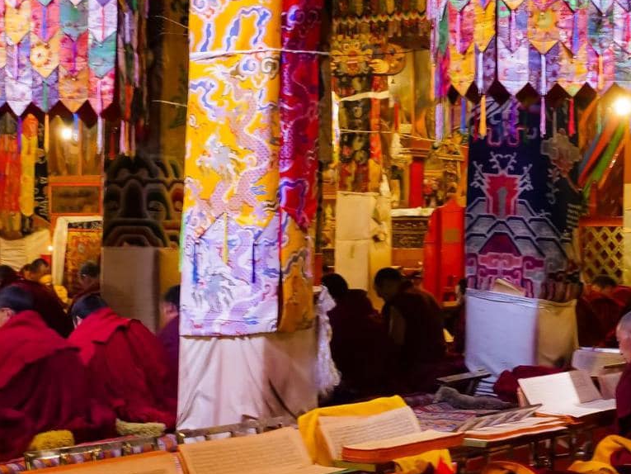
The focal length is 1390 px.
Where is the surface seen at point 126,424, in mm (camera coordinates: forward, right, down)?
(7227, -984, 978)

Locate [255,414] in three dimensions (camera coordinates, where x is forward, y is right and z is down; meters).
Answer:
(6.84, -0.30, 0.87)

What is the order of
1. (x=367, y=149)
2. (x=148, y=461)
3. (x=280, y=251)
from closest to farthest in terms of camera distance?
(x=148, y=461) < (x=280, y=251) < (x=367, y=149)

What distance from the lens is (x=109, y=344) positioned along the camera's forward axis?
25.5ft

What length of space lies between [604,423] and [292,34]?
2.40 meters

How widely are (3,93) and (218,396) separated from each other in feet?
6.50

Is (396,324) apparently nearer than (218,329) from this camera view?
No

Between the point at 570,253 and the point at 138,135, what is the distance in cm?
293

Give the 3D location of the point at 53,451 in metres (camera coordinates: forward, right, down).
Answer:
(6.35, -1.20, 0.98)

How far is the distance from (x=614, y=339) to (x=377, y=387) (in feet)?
7.59

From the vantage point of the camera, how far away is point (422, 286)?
1346cm

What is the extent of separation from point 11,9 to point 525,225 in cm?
360

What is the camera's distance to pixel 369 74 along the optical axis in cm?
1264

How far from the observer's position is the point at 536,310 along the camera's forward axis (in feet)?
29.5

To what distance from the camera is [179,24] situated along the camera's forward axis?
921 centimetres

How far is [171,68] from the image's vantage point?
914cm

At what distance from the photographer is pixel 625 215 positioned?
13.0m

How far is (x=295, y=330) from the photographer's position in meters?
6.93

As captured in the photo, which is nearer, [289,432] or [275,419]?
[289,432]

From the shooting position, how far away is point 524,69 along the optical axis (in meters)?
7.12

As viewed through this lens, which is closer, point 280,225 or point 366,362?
point 280,225

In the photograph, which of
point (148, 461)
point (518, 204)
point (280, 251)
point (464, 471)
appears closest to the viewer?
point (148, 461)

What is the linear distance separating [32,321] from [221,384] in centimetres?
112
